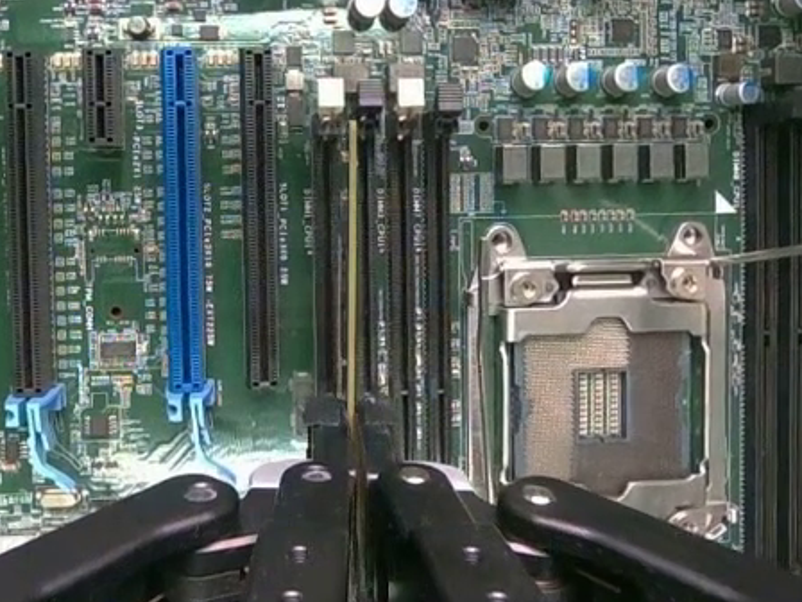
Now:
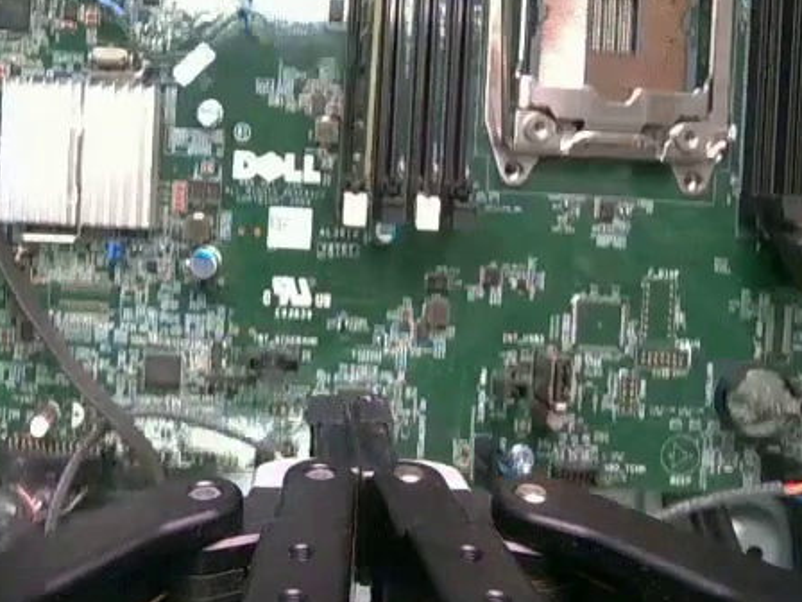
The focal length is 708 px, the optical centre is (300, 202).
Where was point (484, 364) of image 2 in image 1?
out of view
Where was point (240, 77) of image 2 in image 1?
hidden
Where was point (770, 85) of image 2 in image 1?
[769, 454]
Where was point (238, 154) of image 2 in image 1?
hidden
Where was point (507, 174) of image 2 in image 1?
hidden
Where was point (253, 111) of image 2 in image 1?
hidden
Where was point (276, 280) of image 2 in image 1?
out of view
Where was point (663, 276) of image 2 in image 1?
out of view
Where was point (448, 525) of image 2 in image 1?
on the gripper
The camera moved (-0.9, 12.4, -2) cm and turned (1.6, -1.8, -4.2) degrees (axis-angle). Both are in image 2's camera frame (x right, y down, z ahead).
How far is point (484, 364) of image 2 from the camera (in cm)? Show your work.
Match in image 1: out of view, so can't triangulate
Estimated depth ≈ 21.4 cm
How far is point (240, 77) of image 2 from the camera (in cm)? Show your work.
Match in image 1: hidden, so can't triangulate
Estimated depth ≈ 21.2 cm
